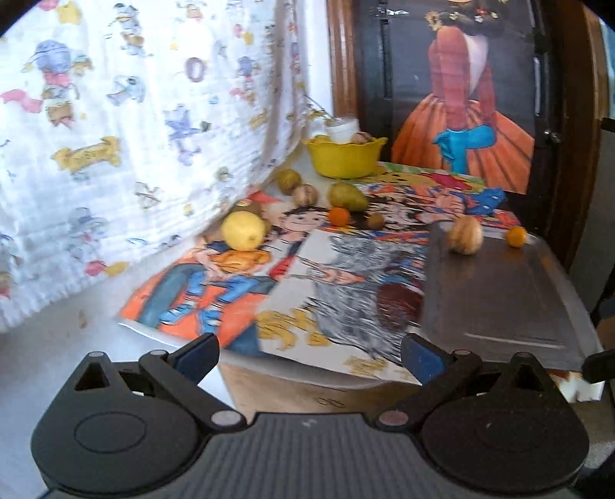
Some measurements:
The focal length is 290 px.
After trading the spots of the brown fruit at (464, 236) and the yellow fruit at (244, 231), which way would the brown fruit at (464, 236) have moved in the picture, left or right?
Left.
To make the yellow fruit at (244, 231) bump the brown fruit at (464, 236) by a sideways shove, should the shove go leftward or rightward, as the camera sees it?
Rightward.
